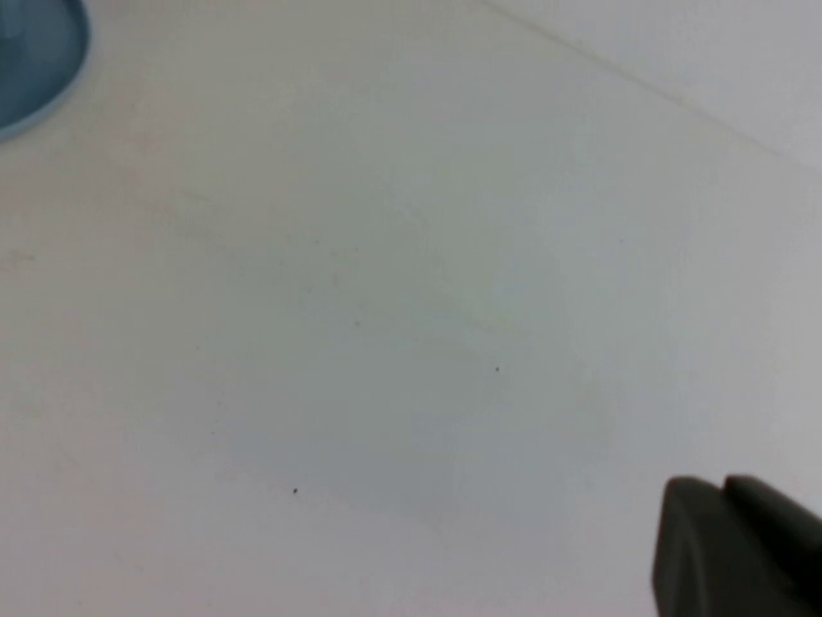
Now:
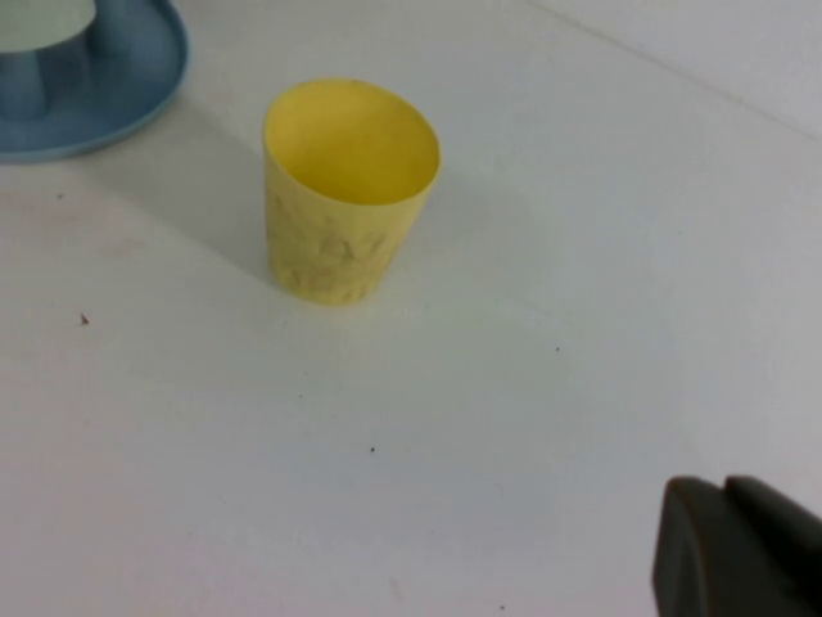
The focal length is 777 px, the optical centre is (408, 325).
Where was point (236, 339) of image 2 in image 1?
[149, 365]
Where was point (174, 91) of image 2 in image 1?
[73, 81]
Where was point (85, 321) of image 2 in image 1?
out of view
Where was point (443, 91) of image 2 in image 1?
[378, 82]
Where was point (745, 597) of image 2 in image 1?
on the gripper
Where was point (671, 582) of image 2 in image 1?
on the gripper
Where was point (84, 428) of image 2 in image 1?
out of view
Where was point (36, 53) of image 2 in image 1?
out of view
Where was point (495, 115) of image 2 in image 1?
[433, 108]
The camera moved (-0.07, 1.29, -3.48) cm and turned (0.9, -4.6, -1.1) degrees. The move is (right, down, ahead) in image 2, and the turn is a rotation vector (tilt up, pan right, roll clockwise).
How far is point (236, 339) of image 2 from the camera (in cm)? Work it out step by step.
Same point in image 1: (149, 365)
Lens distortion: small
With the camera's turn undone = (149, 365) rotated by (-0.9, 4.6, 1.1) degrees = (216, 372)
Disparity in y = 372 - 339 = 33 px
Pixels from centre = 372 - 325 = 47 px
Depth = (focal length · move down - pixels from centre · move ahead) / disparity = (777 · 1.29 - 47 · (-3.48)) / 33 = (1002.33 - (-163.56)) / 33 = 1165.89 / 33 = 35.3 cm
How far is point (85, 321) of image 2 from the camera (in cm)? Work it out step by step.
Same point in image 1: out of view, so can't triangulate
Estimated depth ≈ 34.6 cm
